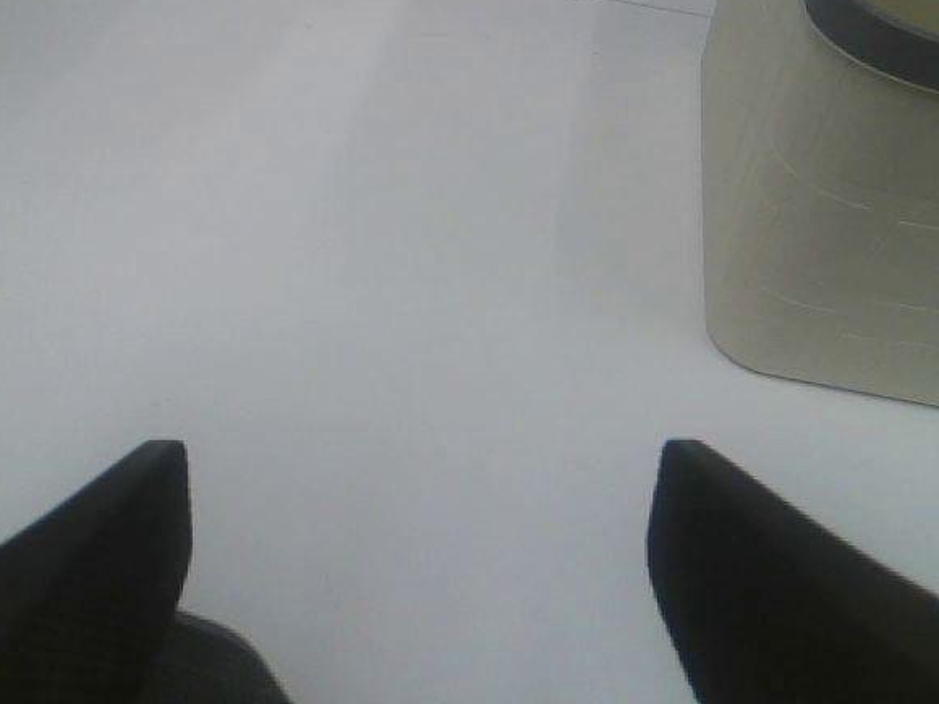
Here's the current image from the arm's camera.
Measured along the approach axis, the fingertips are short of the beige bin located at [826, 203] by 0.221 meters.
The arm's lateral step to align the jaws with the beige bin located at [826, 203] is 0.171 meters right.
